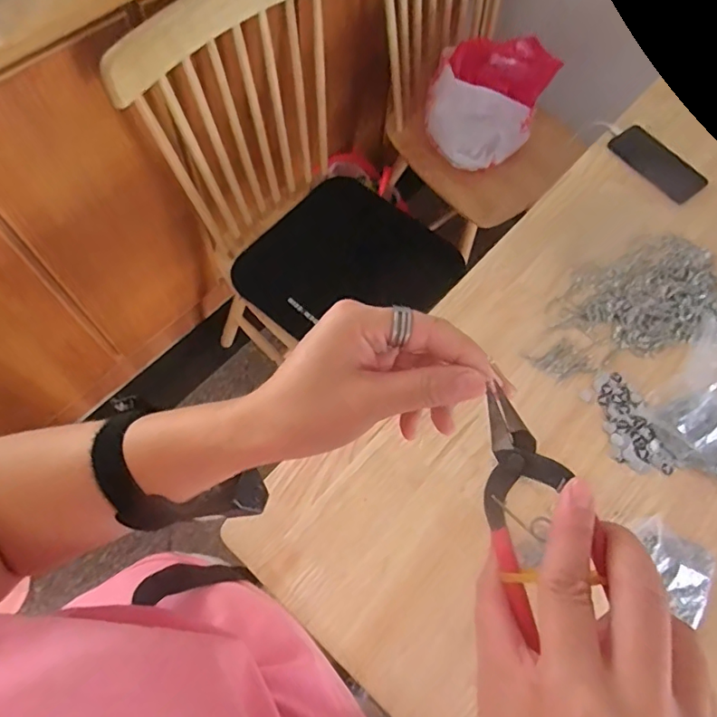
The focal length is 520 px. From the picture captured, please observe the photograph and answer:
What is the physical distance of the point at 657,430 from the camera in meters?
0.653

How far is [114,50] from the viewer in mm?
701

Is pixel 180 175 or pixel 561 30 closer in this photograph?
pixel 180 175

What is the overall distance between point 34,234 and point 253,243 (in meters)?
0.400

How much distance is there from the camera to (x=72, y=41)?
0.714m

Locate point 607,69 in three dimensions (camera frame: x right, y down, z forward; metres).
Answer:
(0.576, -0.670, 1.216)

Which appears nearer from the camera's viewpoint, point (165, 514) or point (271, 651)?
point (165, 514)

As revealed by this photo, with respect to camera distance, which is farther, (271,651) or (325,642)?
(325,642)

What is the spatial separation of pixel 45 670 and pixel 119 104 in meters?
0.718

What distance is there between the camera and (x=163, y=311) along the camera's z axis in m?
1.232

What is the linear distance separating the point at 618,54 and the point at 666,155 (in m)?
0.494

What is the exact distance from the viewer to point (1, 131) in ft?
2.376

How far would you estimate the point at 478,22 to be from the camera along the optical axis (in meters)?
1.199

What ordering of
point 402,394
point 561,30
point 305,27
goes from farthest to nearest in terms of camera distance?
point 561,30, point 305,27, point 402,394

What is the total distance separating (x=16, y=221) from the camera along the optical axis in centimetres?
82.0

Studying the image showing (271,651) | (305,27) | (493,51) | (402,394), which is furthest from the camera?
(493,51)

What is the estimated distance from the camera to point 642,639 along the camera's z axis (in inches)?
7.31

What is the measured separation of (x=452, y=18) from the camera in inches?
45.50

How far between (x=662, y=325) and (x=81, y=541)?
28.48 inches

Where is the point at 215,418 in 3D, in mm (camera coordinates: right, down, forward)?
(-73, 31, 268)

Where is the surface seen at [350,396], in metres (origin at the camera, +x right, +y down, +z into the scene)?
(-0.004, 0.018, 0.245)

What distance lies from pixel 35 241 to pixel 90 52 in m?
0.311

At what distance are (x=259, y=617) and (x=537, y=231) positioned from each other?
0.635 meters
